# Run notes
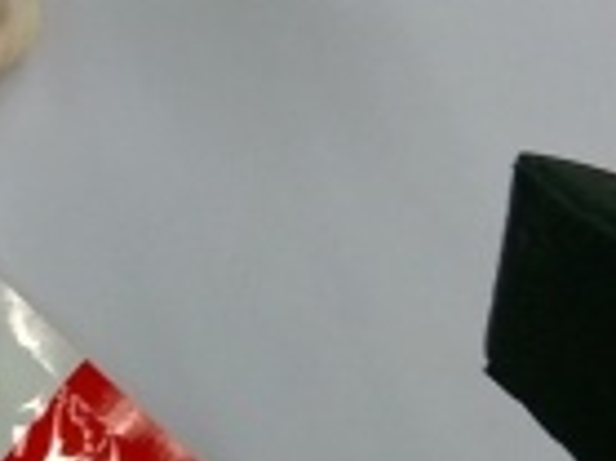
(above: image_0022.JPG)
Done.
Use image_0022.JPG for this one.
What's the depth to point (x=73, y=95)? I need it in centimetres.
~26.6 cm
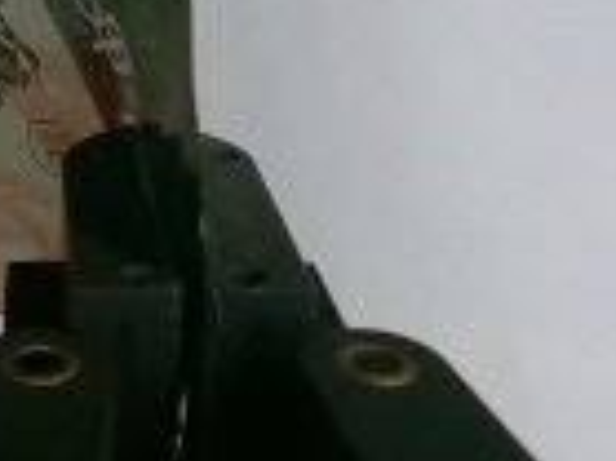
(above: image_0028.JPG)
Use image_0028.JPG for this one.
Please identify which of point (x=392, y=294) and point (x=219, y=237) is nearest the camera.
point (x=219, y=237)
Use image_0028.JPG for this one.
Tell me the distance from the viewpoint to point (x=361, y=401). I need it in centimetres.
~6.9 cm
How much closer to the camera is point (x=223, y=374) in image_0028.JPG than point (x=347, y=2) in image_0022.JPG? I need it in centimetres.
25.1 cm
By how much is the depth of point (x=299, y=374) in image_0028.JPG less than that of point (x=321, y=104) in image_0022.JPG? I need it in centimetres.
24.0 cm
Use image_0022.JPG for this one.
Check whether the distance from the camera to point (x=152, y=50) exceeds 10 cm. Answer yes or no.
yes
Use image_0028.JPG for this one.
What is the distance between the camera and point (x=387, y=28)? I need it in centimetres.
~34.5 cm
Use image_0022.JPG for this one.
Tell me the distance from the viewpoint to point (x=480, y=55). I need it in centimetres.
~35.3 cm
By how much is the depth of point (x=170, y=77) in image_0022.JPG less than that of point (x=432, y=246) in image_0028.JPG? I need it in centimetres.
5.9 cm
